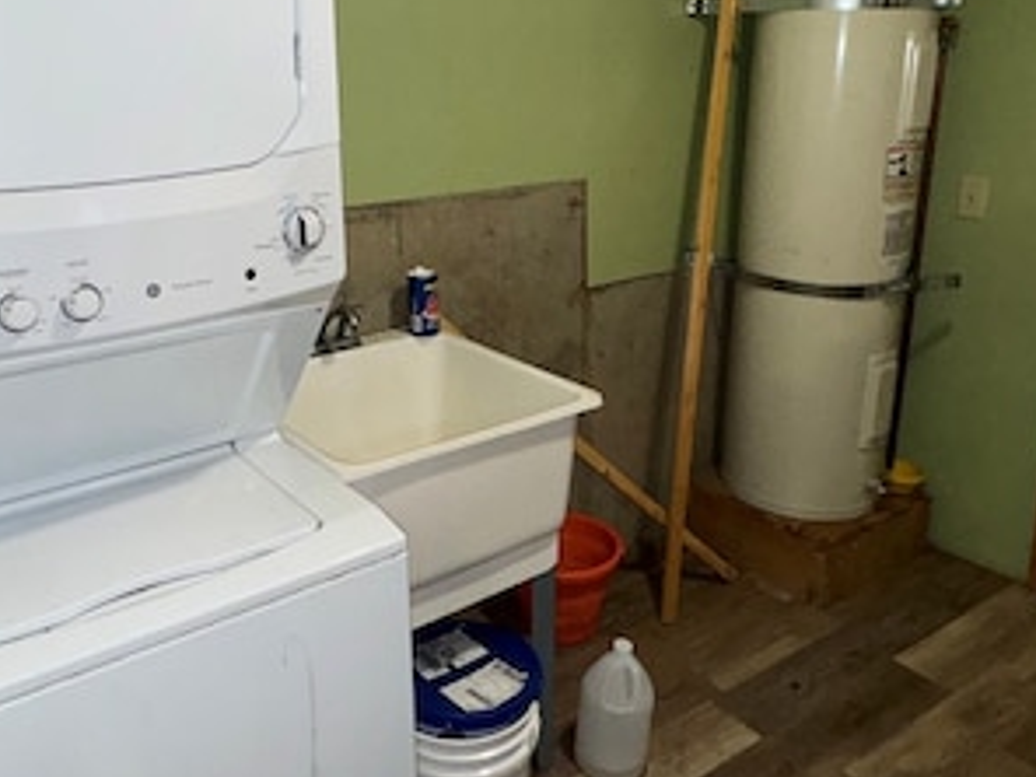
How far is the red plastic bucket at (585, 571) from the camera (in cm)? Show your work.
Opposite edges: (594, 515), (579, 646)
Real size ≈ 32.0 cm
Apparent size = √((594 − 579)² + (646 − 515)²) = 132 px
Focal length ≈ 870 px
Depth = focal length × real size ÷ apparent size = 870 × 32.0 ÷ 132 = 210.9 cm
